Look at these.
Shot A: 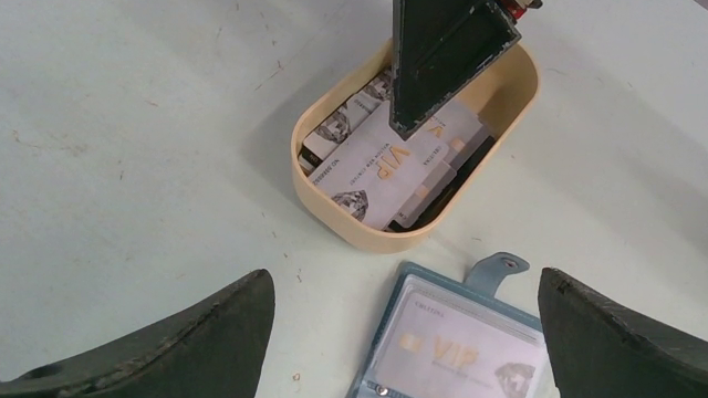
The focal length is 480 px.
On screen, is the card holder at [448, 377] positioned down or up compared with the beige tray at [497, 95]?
down
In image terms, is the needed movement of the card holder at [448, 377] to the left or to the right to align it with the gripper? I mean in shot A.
left
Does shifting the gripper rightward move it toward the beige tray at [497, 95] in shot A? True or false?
true
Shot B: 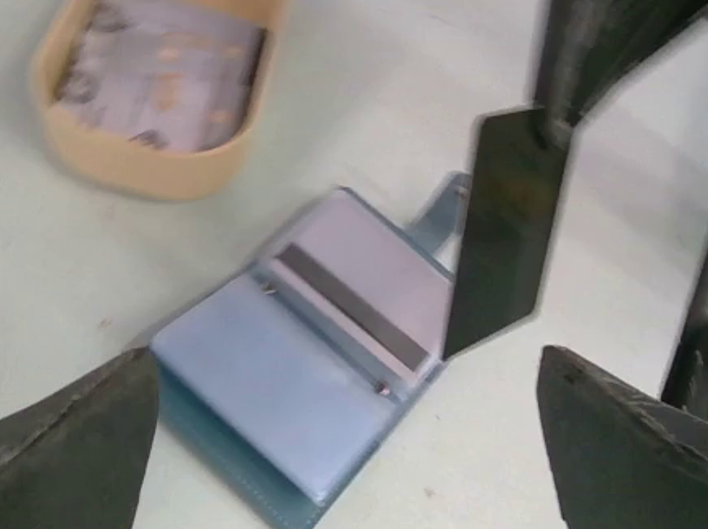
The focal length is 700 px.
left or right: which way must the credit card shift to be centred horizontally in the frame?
left
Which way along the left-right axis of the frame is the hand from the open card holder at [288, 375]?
right
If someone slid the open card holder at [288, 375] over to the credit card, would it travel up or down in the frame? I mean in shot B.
up
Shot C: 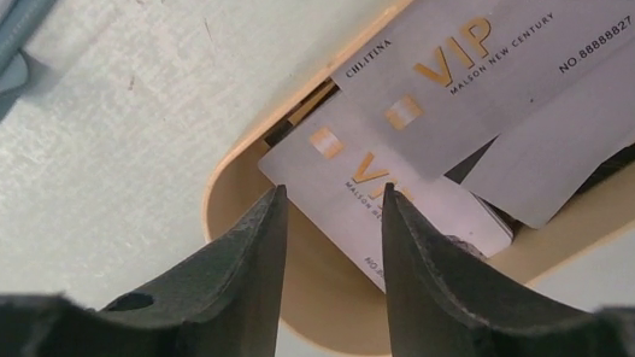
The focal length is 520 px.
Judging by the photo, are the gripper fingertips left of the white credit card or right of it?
left
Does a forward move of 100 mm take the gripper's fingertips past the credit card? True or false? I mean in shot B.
true
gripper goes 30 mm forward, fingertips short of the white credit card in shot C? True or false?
true
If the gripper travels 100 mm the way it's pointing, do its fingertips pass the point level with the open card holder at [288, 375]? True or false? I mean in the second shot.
true
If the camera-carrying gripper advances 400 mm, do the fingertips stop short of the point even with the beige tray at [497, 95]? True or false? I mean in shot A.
false
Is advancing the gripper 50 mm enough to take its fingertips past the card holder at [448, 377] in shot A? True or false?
true
